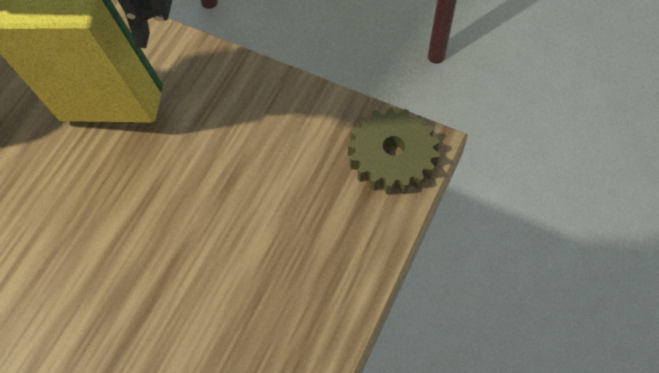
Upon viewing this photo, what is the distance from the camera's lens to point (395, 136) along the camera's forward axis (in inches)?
22.15

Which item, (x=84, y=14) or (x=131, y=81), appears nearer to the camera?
(x=84, y=14)

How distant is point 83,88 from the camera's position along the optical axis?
1.726 ft

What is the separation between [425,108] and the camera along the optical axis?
132.7 cm

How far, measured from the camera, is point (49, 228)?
54.1cm

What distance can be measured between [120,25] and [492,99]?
91.3cm

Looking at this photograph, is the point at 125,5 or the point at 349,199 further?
the point at 349,199

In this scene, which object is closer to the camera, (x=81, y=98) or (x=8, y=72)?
(x=81, y=98)

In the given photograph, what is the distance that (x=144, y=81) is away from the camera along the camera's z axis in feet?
1.76

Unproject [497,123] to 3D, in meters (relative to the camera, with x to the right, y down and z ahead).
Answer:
(0.254, -0.094, 1.314)

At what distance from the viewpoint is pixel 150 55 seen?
0.61 m

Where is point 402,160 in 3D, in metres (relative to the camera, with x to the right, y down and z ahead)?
(0.046, -0.017, 0.554)

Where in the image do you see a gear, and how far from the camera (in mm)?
[388, 165], 552 mm

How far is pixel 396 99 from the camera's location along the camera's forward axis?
52.51 inches

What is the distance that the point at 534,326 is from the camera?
116.0cm

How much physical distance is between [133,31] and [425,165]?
0.647 ft

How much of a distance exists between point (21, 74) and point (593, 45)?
106.9 cm

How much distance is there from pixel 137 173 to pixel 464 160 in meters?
0.79
